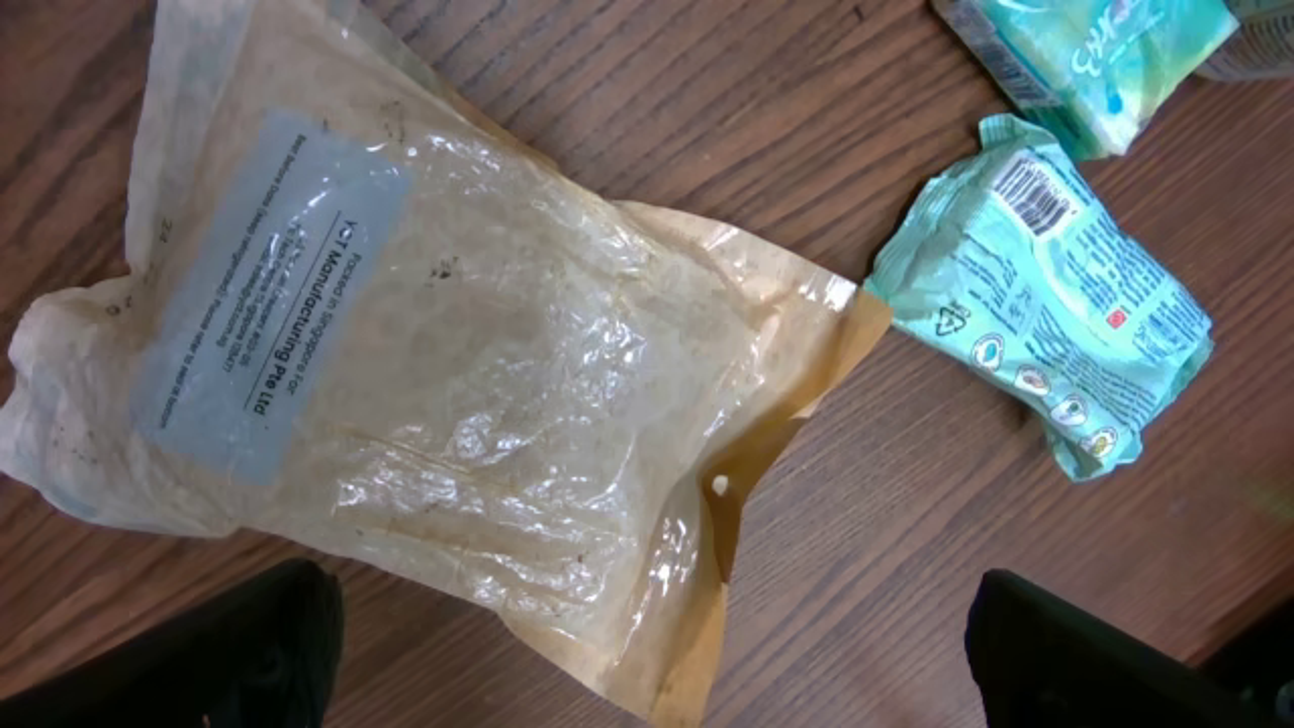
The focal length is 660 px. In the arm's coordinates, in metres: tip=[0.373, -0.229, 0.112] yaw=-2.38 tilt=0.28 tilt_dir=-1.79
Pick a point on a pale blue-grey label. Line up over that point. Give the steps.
Pale blue-grey label: pixel (312, 203)
Where the gripper would land: (574, 404)
Offset right in the picture ≈ -0.056 m
Offset up in the picture ≈ 0.052 m
Picture right, in the arm's axes = (cos(yaw), sin(yaw)) = (cos(-2.38), sin(-2.38)) = (-0.724, -0.690)
Picture up, in the arm's axes = (-sin(yaw), cos(yaw)) = (0.690, -0.724)
Move = offset right · picture right + offset up · picture up = -0.056 · (-0.724, -0.690) + 0.052 · (0.690, -0.724) = (0.076, 0.001) m
New position = tip + move = (0.373, -0.229) + (0.076, 0.001) = (0.449, -0.228) m
Length of the move = √(0.076² + 0.001²) = 0.076 m
Lined up before moving (within 0.02 m)? 0.076 ≥ 0.02, so no
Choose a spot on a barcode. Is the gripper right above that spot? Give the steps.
Barcode: pixel (1040, 203)
Where the gripper would land: (574, 404)
Offset right in the picture ≈ 0.147 m
Offset up in the picture ≈ 0.050 m
Picture right, in the arm's axes = (cos(yaw), sin(yaw)) = (cos(-2.38), sin(-2.38)) = (-0.724, -0.690)
Picture up, in the arm's axes = (-sin(yaw), cos(yaw)) = (0.690, -0.724)
Move = offset right · picture right + offset up · picture up = 0.147 · (-0.724, -0.690) + 0.050 · (0.690, -0.724) = (-0.072, -0.138) m
New position = tip + move = (0.373, -0.229) + (-0.072, -0.138) = (0.301, -0.367) m
Length of the move = √((-0.072)² + (-0.138)²) = 0.156 m
Lined up (within 0.02 m)? 0.156 ≥ 0.02, so no
